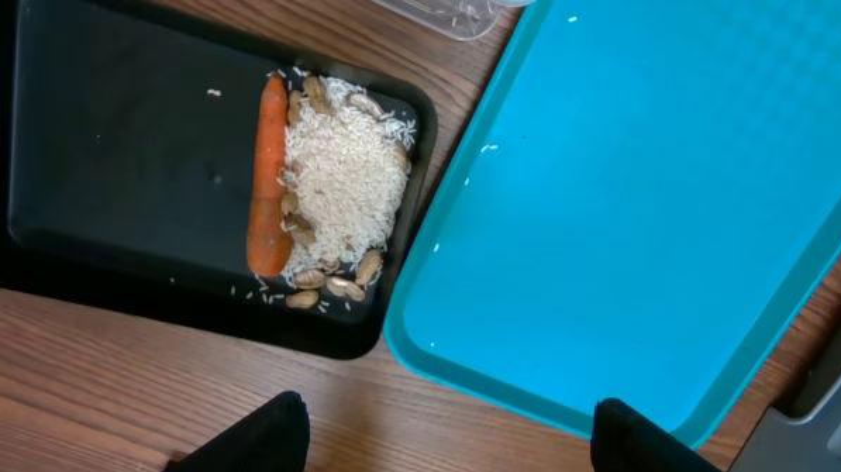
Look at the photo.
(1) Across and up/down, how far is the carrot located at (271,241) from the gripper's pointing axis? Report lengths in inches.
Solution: The sideways and vertical offset from the gripper's axis to the carrot located at (271,241) is 4.6 inches to the left and 2.0 inches down.
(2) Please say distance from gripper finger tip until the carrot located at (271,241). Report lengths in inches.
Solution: The distance separating the carrot from the fingertips is 9.2 inches.
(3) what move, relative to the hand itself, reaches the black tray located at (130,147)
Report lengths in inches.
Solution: Expressed in the hand's own frame, the displacement to the black tray is 8.3 inches to the left, 0.2 inches up and 8.9 inches forward.
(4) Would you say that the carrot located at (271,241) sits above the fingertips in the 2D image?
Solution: Yes.
